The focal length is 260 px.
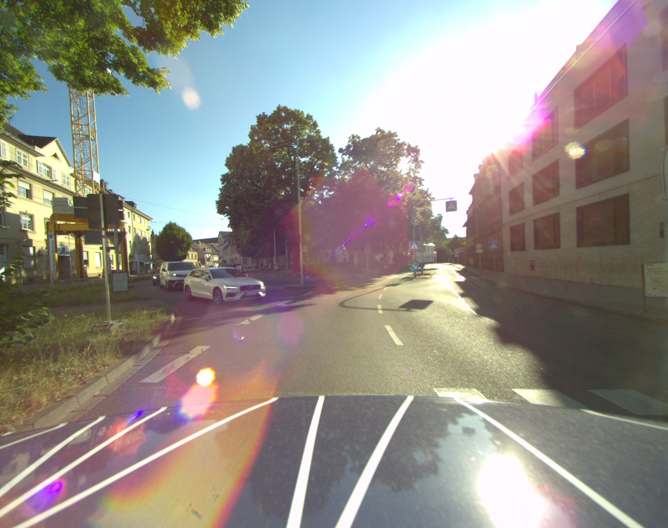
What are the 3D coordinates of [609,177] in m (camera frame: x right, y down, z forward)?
(12.26, -3.86, 12.42)

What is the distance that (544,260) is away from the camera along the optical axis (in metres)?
17.5

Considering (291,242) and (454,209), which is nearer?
(454,209)

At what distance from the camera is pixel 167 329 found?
245 inches

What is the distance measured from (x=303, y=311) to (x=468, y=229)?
52.2 m

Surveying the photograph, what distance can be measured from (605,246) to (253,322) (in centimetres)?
1599

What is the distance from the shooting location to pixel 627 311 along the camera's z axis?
8072 millimetres

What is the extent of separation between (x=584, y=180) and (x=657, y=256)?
17.7ft

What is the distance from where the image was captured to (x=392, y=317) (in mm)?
7986

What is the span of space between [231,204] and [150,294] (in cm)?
1068

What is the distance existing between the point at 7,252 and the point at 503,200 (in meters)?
47.3

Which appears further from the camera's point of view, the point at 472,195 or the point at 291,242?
the point at 472,195

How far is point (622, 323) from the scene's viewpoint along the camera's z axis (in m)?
7.21

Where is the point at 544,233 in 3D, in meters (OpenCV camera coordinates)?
(13.57, -1.93, 17.75)

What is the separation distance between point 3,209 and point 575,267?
20912mm

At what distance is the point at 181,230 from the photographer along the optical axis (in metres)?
63.2

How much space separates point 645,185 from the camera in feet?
34.6

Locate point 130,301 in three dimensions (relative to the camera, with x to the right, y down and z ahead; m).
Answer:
(-9.04, 1.66, 11.14)

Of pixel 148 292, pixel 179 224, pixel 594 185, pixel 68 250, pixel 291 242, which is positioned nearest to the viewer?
pixel 594 185

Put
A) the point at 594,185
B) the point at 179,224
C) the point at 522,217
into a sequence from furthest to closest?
the point at 179,224
the point at 522,217
the point at 594,185

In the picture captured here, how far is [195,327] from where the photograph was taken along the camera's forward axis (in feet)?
22.4

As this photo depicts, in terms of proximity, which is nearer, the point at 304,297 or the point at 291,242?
the point at 304,297

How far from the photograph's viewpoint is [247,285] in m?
9.80
